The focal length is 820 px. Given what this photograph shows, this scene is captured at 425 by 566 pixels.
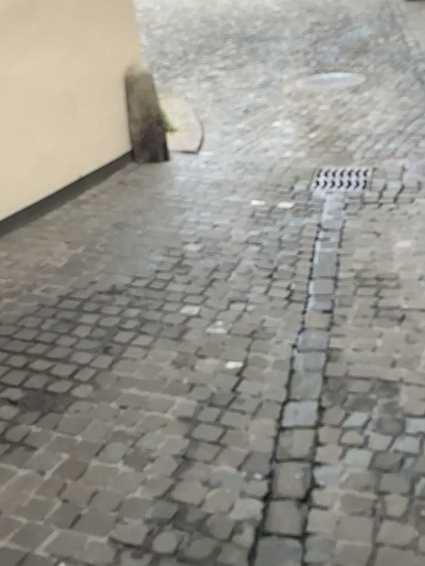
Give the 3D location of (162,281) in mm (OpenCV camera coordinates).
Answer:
(-237, -8, 3970)

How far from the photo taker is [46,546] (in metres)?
2.33

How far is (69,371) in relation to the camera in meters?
3.23

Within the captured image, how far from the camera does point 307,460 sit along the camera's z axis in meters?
2.61

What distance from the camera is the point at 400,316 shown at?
135 inches

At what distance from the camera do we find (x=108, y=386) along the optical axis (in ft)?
10.2

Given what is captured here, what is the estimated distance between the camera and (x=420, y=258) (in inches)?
155

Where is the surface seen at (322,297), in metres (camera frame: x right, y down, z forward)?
(0.50, 0.06, 3.68)

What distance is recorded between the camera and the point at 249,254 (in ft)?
13.8

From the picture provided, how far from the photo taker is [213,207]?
489 cm

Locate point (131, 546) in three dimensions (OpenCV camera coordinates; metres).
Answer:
(-0.22, 0.72, 2.31)

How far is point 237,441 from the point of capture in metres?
2.74
